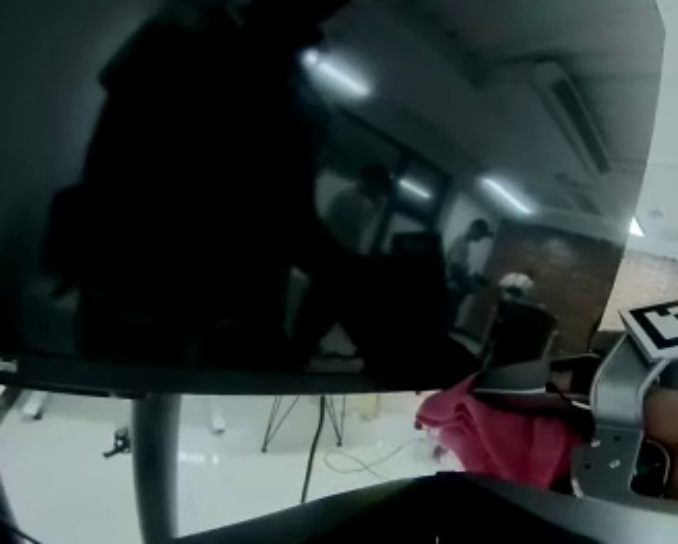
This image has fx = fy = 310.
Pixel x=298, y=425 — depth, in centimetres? Pixel x=298, y=425 sits about 158.0 cm away.
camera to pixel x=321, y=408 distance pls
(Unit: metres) Looks like 1.614 m.
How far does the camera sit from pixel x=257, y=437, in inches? Estimated at 58.9 in.
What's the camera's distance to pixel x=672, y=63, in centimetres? Looks like 105.7 cm.
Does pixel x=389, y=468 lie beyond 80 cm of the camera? Yes.
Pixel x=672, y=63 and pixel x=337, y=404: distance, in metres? Around 2.984 m.
